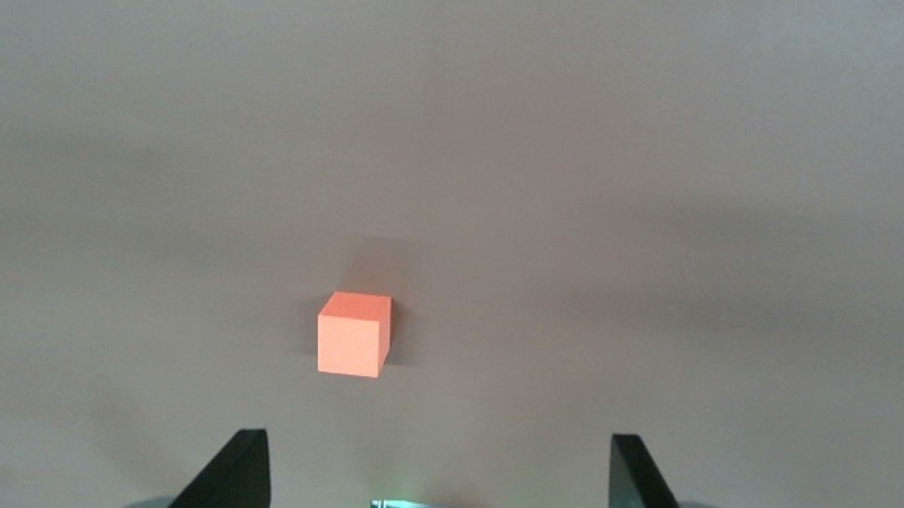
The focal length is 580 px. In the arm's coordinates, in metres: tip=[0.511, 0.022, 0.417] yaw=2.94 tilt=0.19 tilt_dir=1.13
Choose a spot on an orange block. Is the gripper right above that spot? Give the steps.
Orange block: at (354, 319)
Going straight down, the gripper lands at: (486, 166)
Error right in the picture ≈ -0.128 m
Error up in the picture ≈ -0.139 m
Picture right, in the arm's axes = (cos(yaw), sin(yaw)) = (cos(2.94), sin(2.94)) = (-0.980, 0.200)
Picture up, in the arm's axes = (-sin(yaw), cos(yaw)) = (-0.200, -0.980)
Move = error right × picture right + error up × picture up = -0.128 × (-0.980, 0.200) + (-0.139) × (-0.200, -0.980) = (0.153, 0.111) m
New position = tip + move = (0.511, 0.022) + (0.153, 0.111) = (0.664, 0.133) m
Distance to move = √(0.153² + 0.111²) = 0.189 m
Lined up (within 0.02 m)? 0.189 ≥ 0.02, so no
